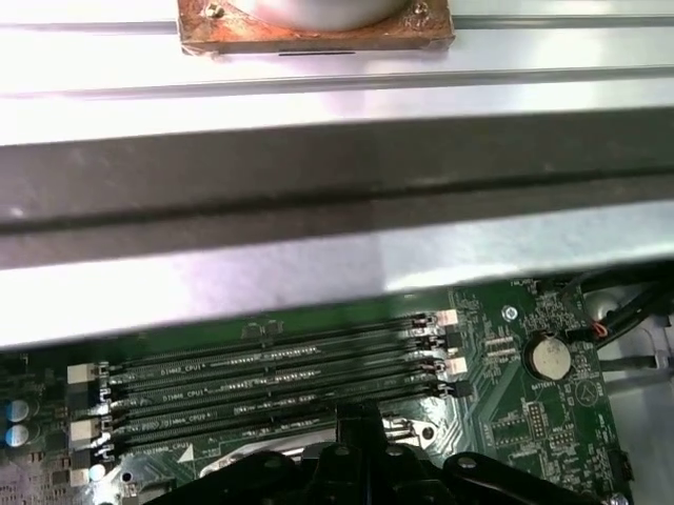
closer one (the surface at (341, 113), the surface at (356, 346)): the surface at (356, 346)
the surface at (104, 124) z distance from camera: 0.209 m
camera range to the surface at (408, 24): 0.242 m
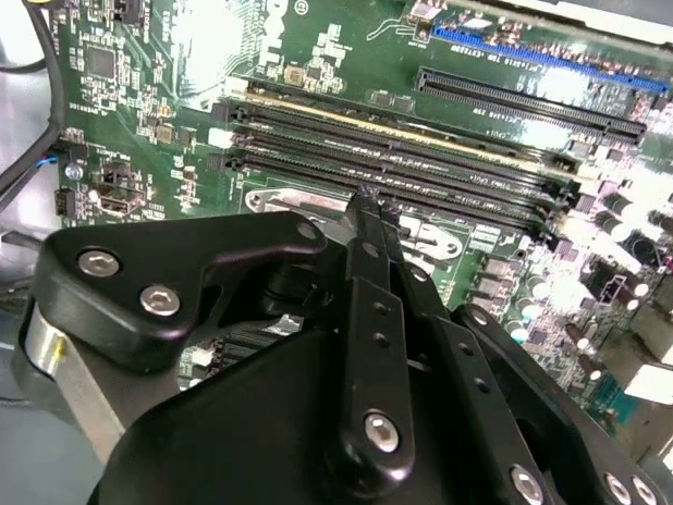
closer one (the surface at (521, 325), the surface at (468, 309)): the surface at (468, 309)
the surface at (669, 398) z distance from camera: 0.191 m
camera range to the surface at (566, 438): 0.087 m
